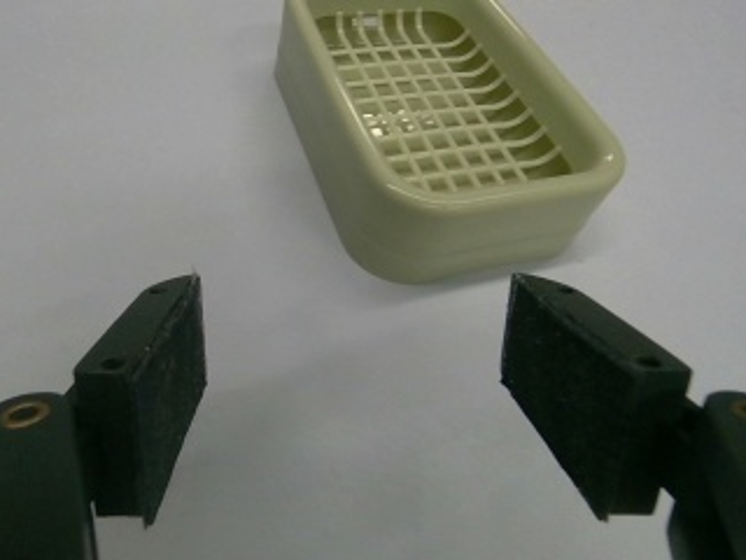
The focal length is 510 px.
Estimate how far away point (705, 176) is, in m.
0.200
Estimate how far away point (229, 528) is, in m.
0.114
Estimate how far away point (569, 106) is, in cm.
16.4
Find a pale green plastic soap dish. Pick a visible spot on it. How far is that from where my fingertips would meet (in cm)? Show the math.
Where the fingertips would meet: pixel (349, 309), depth: about 11.2 cm
Pale green plastic soap dish: pixel (465, 155), depth: about 16.8 cm
Forward = object depth - fingertip depth = 16.8 - 11.2 = 5.6 cm
Right of the fingertips: about 4.4 cm
Down from the fingertips: about -4.8 cm
Total distance = sqrt(forward^2 + right^2 + down^2) = sqrt(5.6^2 + 4.4^2 + (-4.8)^2) = 8.6 cm
